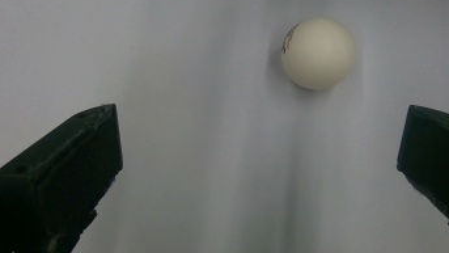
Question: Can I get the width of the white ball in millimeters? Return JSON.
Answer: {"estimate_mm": 38}

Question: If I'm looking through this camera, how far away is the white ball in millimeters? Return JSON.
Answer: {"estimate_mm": 144}

